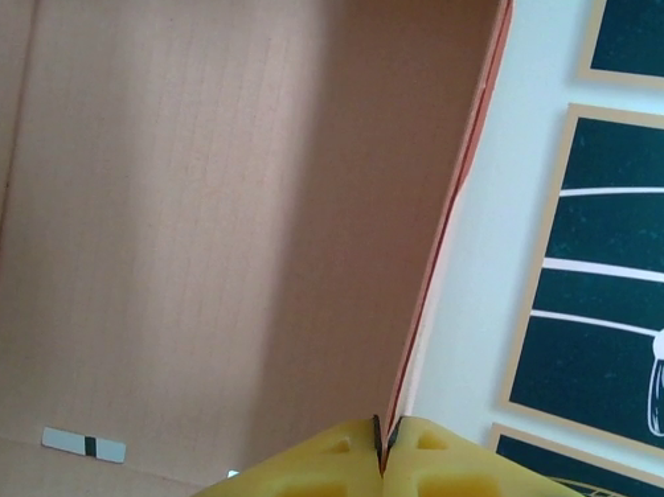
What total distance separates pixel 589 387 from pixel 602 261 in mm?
137

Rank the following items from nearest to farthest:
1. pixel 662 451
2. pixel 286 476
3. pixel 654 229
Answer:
pixel 286 476 < pixel 654 229 < pixel 662 451

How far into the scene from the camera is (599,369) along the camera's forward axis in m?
0.513

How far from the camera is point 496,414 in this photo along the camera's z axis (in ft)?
1.868

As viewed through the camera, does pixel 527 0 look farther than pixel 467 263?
No

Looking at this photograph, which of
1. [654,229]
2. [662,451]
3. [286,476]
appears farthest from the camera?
[662,451]

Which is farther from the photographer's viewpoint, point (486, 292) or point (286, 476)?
point (486, 292)

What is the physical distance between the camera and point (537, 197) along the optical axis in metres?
0.502

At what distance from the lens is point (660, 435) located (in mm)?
501

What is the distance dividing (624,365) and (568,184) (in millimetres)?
192

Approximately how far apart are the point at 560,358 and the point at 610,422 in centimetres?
8.4

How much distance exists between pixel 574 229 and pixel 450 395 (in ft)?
0.763

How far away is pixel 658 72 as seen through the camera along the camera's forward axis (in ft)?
1.435

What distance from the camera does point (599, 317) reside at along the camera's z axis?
0.502 meters

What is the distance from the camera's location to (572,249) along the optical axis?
0.499 m

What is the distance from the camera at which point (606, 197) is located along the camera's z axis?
1.562ft

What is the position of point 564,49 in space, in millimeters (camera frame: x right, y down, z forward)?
(212, -182, 464)

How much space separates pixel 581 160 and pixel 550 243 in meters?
0.085

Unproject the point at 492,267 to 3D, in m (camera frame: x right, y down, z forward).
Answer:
(0.168, 0.020, 0.534)

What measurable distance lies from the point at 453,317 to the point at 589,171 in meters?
0.205

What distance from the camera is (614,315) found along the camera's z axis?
1.626 feet

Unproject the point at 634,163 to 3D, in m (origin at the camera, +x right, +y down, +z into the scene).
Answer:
(0.278, -0.079, 0.461)

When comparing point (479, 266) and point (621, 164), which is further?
point (479, 266)
